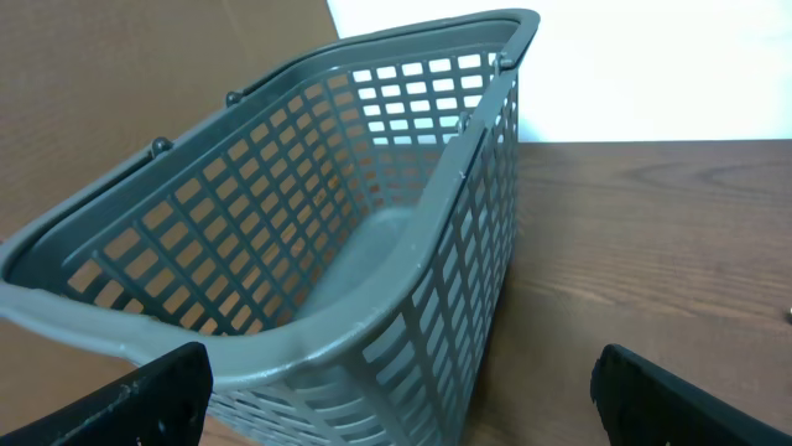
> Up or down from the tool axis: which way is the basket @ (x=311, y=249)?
down
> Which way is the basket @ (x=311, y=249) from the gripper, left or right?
left
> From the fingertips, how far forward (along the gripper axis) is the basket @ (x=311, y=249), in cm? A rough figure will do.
37
